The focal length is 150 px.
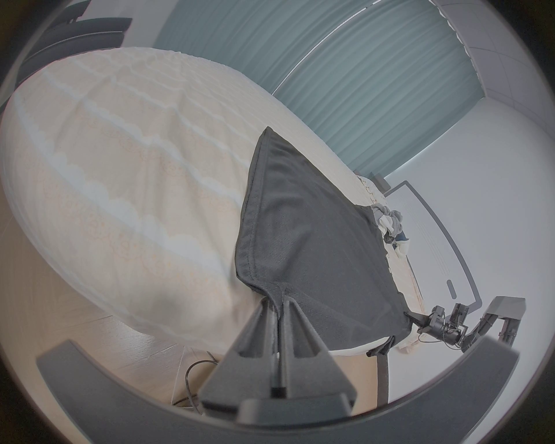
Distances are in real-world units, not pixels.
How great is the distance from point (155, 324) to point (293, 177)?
0.26 metres

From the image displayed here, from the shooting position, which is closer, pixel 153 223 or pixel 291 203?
pixel 153 223

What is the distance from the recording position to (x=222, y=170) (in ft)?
0.54

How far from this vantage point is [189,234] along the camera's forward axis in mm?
103

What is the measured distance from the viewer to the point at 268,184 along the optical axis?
19.1cm

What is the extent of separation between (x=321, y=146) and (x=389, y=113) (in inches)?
47.39

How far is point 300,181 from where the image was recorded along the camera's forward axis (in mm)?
261

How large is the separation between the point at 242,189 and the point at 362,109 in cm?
179.1

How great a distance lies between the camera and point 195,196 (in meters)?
0.12

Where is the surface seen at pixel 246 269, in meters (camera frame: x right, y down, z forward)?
(-0.023, 0.036, 0.110)

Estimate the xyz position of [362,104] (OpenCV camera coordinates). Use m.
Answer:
(0.873, -1.205, 1.159)

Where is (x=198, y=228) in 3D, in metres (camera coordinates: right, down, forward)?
(-0.062, 0.005, 0.110)

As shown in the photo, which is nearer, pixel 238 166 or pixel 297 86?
pixel 238 166

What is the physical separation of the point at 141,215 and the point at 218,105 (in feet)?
0.95

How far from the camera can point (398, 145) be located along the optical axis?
4.543 ft

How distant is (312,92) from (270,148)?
149.0cm

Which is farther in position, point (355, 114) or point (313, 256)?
point (355, 114)

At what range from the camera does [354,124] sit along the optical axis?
1.33 meters

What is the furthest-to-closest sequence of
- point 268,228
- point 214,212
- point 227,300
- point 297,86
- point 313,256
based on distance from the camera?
point 297,86, point 313,256, point 268,228, point 214,212, point 227,300

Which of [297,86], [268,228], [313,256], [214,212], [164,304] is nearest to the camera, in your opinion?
[164,304]

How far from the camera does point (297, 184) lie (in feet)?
0.81

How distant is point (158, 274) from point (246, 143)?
232mm

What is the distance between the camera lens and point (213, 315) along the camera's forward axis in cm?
9.0
